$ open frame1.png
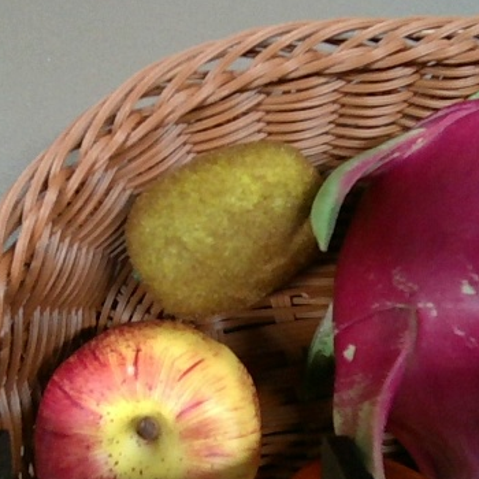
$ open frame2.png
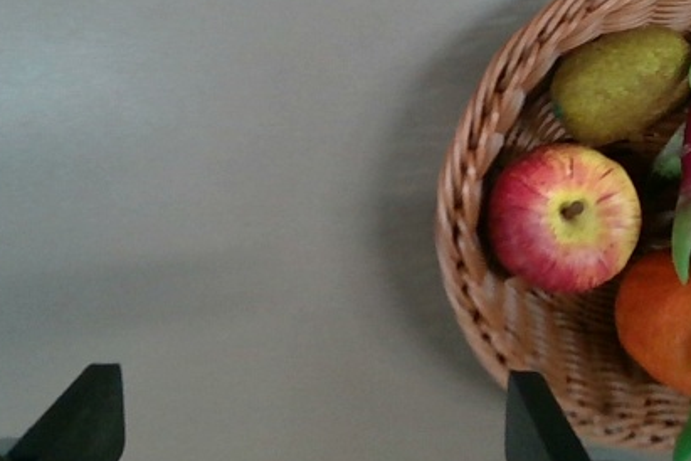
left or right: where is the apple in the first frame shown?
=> left
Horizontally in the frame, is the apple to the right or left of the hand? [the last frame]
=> right
